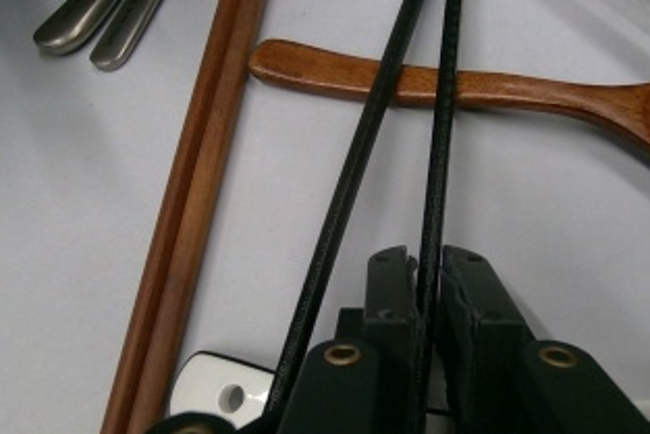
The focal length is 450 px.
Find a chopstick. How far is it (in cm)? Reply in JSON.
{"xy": [156, 329], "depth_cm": 11.1}
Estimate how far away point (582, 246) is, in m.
0.114
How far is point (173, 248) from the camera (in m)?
0.122
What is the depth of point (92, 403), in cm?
11.1
